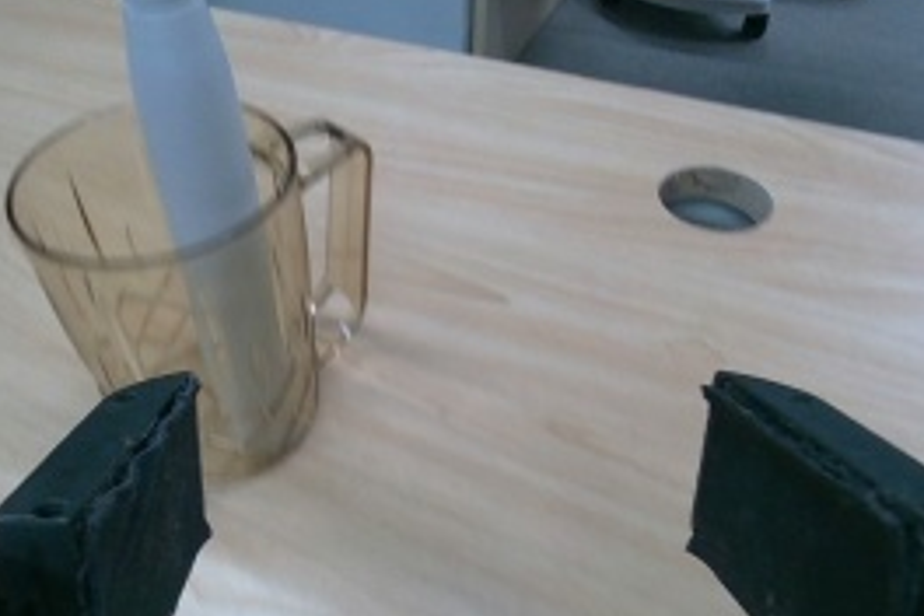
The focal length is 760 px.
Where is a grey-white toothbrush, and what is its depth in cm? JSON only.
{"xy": [201, 145], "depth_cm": 17.3}
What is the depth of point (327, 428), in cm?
26.8
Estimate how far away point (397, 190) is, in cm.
35.8
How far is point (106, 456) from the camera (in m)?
0.077
